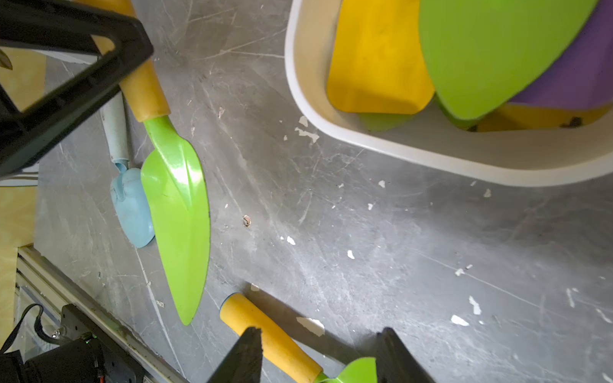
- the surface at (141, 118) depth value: 14.1 cm.
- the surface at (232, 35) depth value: 25.3 cm.
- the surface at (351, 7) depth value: 16.7 cm.
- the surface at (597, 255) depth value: 13.3 cm.
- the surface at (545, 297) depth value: 14.4 cm.
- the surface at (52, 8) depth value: 10.6 cm.
